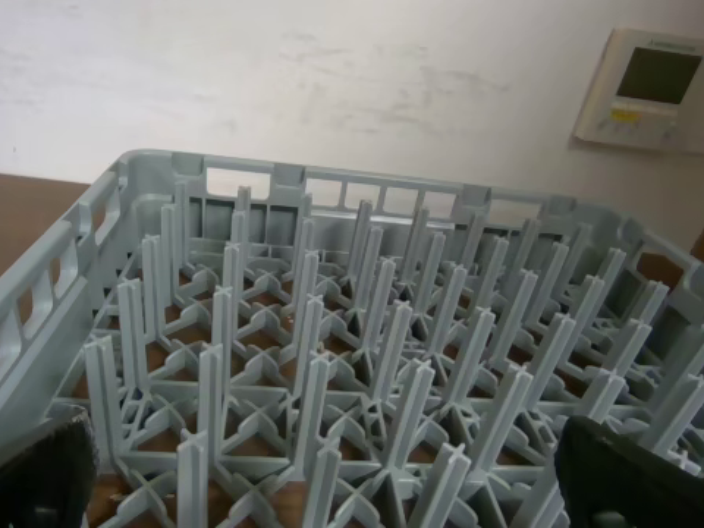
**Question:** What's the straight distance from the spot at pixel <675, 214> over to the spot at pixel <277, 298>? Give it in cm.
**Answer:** 58.3

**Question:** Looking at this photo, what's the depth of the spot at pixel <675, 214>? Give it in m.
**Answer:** 0.681

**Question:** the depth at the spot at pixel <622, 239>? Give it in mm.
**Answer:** 498

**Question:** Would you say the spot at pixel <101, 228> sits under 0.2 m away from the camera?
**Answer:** no

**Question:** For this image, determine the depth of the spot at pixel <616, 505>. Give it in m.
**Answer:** 0.080

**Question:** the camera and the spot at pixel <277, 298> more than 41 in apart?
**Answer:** no

